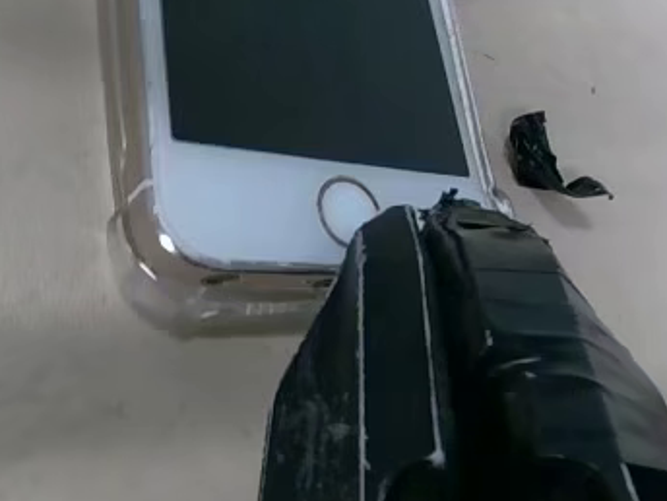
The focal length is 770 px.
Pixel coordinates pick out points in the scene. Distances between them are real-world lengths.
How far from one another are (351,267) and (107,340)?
0.116 feet

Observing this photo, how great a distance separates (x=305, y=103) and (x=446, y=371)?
0.05 metres

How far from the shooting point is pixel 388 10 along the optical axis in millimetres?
117

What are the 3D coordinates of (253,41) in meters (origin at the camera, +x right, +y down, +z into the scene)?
(-0.011, -0.029, 0.104)

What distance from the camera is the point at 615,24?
0.16 meters

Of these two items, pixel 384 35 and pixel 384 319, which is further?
pixel 384 35

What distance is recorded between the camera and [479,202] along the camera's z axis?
0.396ft

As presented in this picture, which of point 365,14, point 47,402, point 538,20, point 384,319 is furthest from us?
point 538,20

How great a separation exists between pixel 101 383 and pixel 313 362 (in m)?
0.04

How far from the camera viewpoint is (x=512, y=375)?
6.1 centimetres

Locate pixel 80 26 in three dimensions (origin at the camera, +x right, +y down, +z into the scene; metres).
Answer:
(-0.035, -0.031, 0.103)

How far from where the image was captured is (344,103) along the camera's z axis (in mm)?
109

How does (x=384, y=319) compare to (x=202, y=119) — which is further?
(x=202, y=119)

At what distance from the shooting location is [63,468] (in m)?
0.09

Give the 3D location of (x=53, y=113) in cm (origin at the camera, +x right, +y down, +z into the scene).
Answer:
(-3.6, -1.8, 9.8)

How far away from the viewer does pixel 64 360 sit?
0.09 m

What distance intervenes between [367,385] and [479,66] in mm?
88

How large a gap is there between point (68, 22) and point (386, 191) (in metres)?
0.05

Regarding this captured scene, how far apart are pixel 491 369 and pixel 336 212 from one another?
4.4cm

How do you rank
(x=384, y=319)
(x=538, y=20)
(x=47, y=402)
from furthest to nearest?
(x=538, y=20) → (x=47, y=402) → (x=384, y=319)

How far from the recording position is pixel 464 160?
121mm

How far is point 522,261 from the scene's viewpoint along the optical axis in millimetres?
74

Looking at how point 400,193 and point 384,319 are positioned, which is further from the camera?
point 400,193
